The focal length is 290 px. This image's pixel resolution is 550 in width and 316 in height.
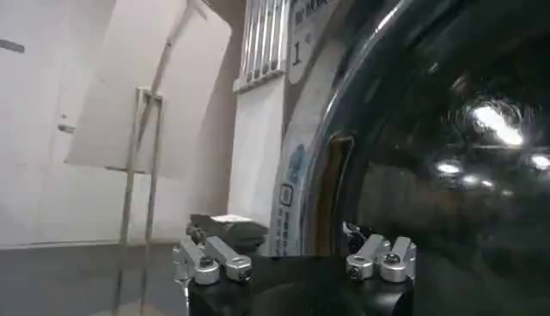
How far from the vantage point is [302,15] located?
16.18 inches

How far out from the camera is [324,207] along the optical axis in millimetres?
293

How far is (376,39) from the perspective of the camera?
0.257 m

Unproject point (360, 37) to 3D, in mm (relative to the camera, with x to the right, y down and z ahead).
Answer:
(77, -118, 264)

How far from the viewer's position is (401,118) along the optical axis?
28.4cm

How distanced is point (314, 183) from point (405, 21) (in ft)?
0.553

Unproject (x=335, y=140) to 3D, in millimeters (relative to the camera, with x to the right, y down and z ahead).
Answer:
(58, -24, 291)

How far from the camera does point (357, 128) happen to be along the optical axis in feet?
0.944

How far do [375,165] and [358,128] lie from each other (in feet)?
0.143

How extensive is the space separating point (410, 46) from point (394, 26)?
0.024m

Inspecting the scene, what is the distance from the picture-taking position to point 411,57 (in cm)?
26.0

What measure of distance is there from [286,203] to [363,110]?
0.414ft

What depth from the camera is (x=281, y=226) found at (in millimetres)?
317

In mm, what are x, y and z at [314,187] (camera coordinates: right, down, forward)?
(37, 25, 294)

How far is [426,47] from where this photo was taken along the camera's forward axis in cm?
25.5

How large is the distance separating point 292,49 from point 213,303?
1.237 feet

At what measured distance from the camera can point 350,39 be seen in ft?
0.889

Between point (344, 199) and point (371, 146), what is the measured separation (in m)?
0.062
